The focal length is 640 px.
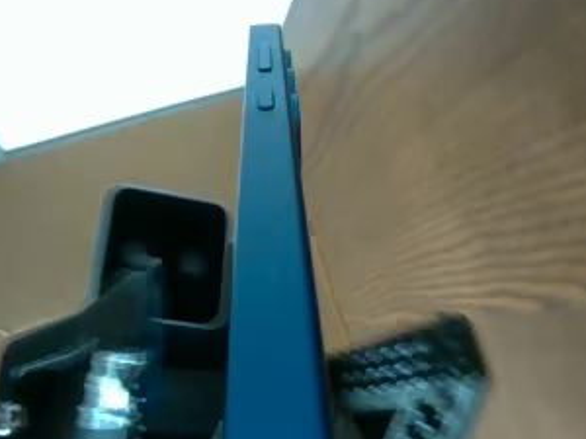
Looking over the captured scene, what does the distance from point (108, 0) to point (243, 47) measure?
0.213 metres

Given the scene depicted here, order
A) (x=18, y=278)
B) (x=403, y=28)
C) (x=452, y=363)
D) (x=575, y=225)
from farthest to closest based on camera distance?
1. (x=18, y=278)
2. (x=403, y=28)
3. (x=575, y=225)
4. (x=452, y=363)

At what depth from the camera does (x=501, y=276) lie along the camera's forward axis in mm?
437

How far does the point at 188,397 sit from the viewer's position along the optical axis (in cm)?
16.5

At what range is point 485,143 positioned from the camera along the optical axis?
16.15 inches

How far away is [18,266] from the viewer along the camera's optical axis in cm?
84.1

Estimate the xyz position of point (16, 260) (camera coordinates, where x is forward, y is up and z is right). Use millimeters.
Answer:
(841, -56, -375)

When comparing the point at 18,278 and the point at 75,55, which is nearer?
the point at 75,55

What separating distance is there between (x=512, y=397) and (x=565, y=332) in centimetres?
10.3

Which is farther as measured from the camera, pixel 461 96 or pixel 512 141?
pixel 461 96

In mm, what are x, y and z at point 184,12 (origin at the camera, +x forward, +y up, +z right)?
(616, 200, -105)

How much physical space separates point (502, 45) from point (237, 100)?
0.557 meters

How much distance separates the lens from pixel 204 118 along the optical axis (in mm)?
876

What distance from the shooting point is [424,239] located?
531 mm

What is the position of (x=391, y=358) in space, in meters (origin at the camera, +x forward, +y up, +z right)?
(0.138, -0.030, 0.021)

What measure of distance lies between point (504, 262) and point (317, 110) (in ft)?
1.063

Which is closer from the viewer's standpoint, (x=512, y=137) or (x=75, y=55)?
(x=512, y=137)

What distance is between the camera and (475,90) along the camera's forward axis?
403 mm

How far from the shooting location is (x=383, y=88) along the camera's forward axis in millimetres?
521

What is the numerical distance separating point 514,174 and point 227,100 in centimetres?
56.0

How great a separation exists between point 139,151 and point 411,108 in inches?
19.04

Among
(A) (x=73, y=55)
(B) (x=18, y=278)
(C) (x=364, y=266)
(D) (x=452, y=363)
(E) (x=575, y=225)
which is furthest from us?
(B) (x=18, y=278)

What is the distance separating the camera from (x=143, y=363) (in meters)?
0.097
